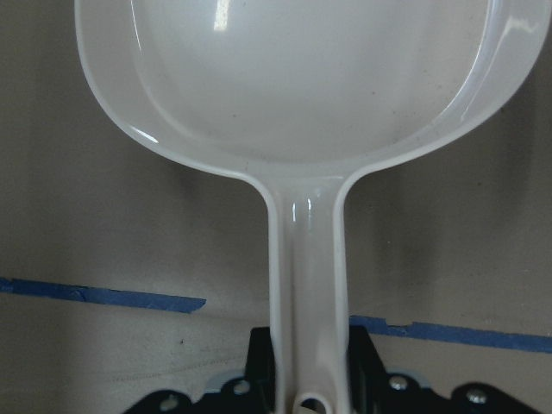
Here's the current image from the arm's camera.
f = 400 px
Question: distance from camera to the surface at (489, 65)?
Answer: About 19.8 cm.

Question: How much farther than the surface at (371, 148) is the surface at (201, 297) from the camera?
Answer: Just about 3.3 cm.

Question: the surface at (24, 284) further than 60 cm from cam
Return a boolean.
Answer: false

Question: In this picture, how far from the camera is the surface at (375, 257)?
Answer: The depth is 23.7 cm.

